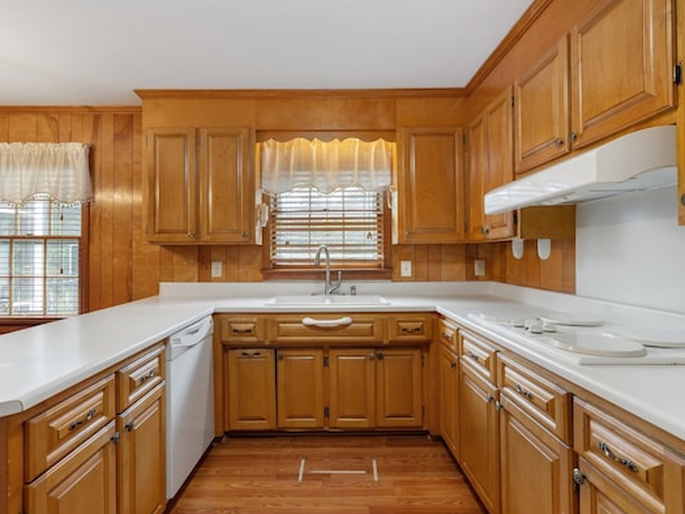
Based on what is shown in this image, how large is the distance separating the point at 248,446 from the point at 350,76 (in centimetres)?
245

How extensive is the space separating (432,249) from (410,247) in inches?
6.6

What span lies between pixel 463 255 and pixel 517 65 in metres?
1.42

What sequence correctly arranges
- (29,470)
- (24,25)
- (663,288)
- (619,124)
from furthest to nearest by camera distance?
(24,25), (663,288), (619,124), (29,470)

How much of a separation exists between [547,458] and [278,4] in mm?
2136

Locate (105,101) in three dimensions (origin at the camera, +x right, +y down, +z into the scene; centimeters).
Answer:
(-180, -118, 317)

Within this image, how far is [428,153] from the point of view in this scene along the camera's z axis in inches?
118

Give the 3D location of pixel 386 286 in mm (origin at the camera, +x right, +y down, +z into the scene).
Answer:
(333, 221, 3252)

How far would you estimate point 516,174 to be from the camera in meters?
2.24

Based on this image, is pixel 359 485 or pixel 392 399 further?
pixel 392 399

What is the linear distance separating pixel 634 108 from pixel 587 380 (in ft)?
2.80

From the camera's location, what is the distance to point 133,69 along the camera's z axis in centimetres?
264

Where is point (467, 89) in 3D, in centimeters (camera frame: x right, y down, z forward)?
(87, -116, 297)

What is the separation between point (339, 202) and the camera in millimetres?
3323

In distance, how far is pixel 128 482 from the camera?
152 cm

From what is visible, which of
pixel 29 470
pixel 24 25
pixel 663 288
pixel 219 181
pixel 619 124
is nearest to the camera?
pixel 29 470

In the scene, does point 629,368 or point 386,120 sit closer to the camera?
point 629,368

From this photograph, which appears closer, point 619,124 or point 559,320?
point 619,124

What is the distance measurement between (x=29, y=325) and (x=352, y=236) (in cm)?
261

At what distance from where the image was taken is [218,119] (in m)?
2.97

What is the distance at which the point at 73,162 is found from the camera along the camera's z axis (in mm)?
3233

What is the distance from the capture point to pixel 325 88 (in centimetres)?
297

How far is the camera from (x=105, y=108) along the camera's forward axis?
3280 mm
